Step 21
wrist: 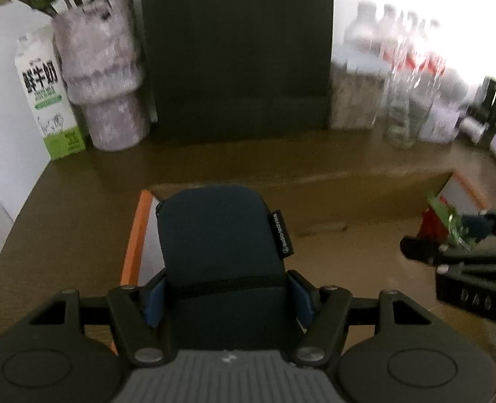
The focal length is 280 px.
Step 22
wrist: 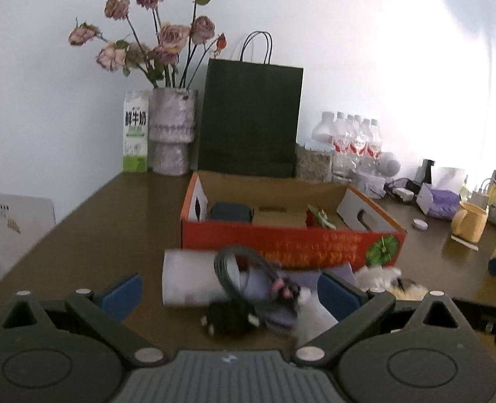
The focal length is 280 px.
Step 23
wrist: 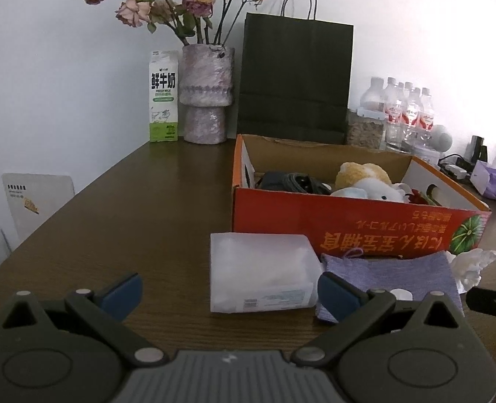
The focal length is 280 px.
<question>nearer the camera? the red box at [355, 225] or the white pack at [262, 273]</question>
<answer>the white pack</answer>
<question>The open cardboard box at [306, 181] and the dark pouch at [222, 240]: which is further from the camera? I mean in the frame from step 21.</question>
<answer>the open cardboard box</answer>
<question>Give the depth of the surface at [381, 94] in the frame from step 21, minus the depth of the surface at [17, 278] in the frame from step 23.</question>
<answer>20.5 cm</answer>
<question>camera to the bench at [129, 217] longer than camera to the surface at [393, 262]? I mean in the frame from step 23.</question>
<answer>yes</answer>
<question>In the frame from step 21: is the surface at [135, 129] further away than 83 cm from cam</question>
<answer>no</answer>
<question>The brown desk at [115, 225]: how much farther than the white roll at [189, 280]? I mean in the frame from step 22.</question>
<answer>16.6 cm</answer>
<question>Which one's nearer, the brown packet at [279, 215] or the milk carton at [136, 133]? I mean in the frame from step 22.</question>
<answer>the brown packet</answer>
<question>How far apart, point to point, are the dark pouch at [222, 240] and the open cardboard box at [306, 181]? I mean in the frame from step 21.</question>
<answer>13.4 cm</answer>
